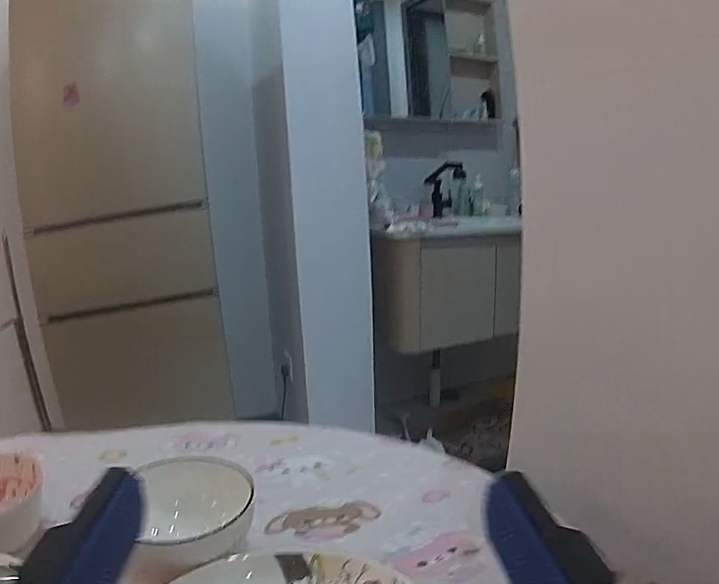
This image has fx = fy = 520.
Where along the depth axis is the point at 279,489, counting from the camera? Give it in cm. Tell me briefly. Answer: Around 46 centimetres.
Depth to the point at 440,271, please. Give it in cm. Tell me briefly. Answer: Roughly 171 centimetres from the viewpoint.
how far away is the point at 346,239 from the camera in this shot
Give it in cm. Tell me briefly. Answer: 158 centimetres, roughly.
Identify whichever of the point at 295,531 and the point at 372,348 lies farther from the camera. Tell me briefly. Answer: The point at 372,348 is more distant.
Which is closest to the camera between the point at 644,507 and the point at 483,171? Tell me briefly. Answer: Pretty sure it's the point at 644,507.
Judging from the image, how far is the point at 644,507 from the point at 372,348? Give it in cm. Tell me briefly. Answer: Estimated: 128 centimetres.
